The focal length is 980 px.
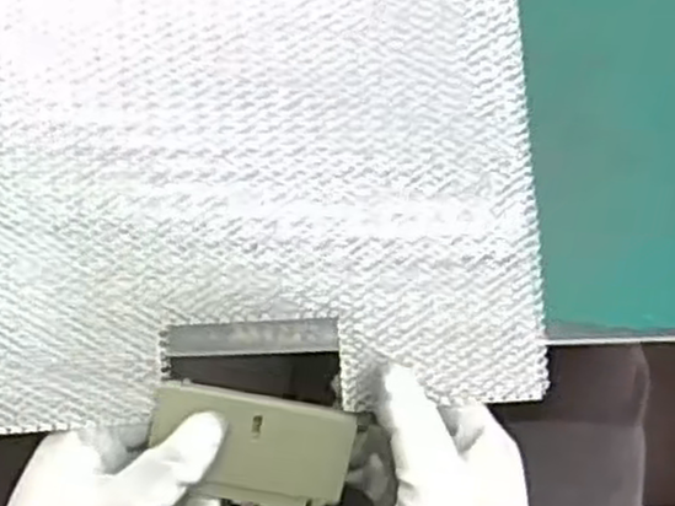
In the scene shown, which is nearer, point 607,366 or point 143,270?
point 143,270

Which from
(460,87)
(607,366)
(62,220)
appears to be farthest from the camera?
(607,366)

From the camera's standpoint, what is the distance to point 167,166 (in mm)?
408

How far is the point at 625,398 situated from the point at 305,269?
0.994 ft

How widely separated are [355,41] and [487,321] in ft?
0.437

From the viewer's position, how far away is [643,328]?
17.59 inches

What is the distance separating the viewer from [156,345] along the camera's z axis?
40.5 cm

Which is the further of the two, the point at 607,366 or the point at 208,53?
the point at 607,366

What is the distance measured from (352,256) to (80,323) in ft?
0.385

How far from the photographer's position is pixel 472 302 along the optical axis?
1.403 feet

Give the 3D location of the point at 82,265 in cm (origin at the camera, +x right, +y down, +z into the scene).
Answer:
(-10.5, 0.6, 39.9)

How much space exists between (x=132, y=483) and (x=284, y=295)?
101 mm

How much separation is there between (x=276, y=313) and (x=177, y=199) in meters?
0.063

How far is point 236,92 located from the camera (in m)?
0.417

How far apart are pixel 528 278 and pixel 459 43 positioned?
107 mm

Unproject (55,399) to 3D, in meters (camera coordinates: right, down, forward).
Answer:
(-0.116, 0.061, 0.397)

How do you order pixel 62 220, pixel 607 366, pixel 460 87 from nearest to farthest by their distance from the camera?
pixel 62 220 → pixel 460 87 → pixel 607 366

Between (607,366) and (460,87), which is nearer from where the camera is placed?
(460,87)

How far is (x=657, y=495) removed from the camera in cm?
117.8

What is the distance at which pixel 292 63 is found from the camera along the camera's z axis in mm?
424

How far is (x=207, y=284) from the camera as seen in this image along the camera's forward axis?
410mm

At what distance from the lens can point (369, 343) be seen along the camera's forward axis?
41.9 cm

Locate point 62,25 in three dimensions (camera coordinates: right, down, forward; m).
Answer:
(-0.113, -0.093, 0.407)
